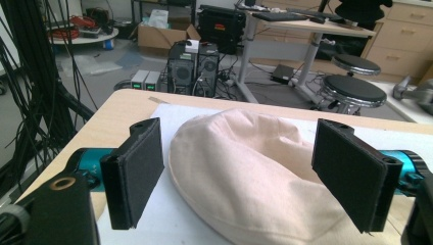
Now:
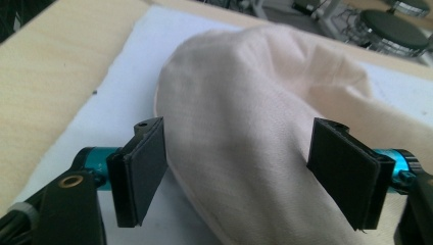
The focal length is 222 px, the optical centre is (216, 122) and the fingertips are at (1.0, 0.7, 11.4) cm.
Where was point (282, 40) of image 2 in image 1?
[236, 117]
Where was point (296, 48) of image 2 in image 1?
[246, 119]
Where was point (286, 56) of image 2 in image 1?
[240, 125]
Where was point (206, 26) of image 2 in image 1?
[196, 112]
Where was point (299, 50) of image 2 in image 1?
[248, 120]
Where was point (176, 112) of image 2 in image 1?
[181, 162]
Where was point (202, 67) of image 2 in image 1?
[193, 137]
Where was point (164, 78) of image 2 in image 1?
[173, 145]
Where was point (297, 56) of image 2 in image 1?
[247, 124]
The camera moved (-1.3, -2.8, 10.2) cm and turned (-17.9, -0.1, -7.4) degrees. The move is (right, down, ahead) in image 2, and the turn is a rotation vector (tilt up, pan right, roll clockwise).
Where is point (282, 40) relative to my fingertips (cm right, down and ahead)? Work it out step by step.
In image 1: (236, 117)
Lens distortion: small
Without the rotation = (236, 117) rotated by (17.9, 0.1, 7.4) degrees = (243, 48)
Disparity in x = 243 − 282 = -39 px
Pixels from centre = 243 − 216 = 27 px
Depth = (focal length × move right − pixels from centre × move ahead) / disparity = (222 × (-1.3) − 27 × 10.2) / (-39) = (-288.6 − 275.4) / (-39) = -564 / (-39) = 14.5 cm
Right of the camera = (x − centre x) × depth / focal length = (282 − 216) × 14.5 / 222 = 4.3 cm
Down from the camera = (y − centre y) × depth / focal length = (40 − 122) × 14.5 / 222 = -5.4 cm
From the fingertips = (right, down, depth) − fingertips = (4.3, -5.4, 14.5) − (1.0, 0.7, 11.4) = (3.3, -6.1, 3.1) cm
Would the fingertips close on that exact spot? no
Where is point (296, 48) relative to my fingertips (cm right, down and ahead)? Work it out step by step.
In image 1: (246, 119)
Lens distortion: small
Without the rotation = (246, 119) rotated by (17.9, 0.1, 7.4) degrees = (253, 51)
Disparity in x = 253 − 296 = -43 px
Pixels from centre = 253 − 216 = 37 px
Depth = (focal length × move right − pixels from centre × move ahead) / disparity = (222 × (-1.3) − 37 × 10.2) / (-43) = (-288.6 − 377.4) / (-43) = -666 / (-43) = 15.5 cm
Right of the camera = (x − centre x) × depth / focal length = (296 − 216) × 15.5 / 222 = 5.6 cm
Down from the camera = (y − centre y) × depth / focal length = (48 − 122) × 15.5 / 222 = -5.2 cm
From the fingertips = (right, down, depth) − fingertips = (5.6, -5.2, 15.5) − (1.0, 0.7, 11.4) = (4.6, -5.9, 4.1) cm
Would the fingertips close on that exact spot? no
